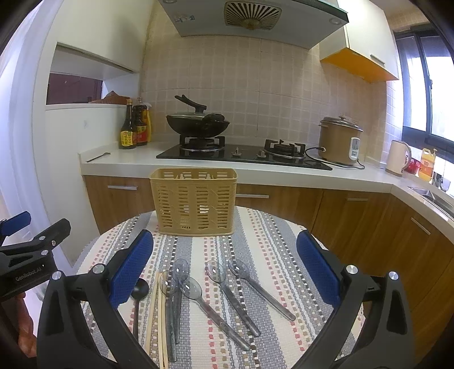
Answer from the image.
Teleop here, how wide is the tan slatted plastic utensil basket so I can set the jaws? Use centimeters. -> 17.6
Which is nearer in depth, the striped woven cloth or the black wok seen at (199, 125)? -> striped woven cloth
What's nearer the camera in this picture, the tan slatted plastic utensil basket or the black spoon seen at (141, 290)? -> black spoon
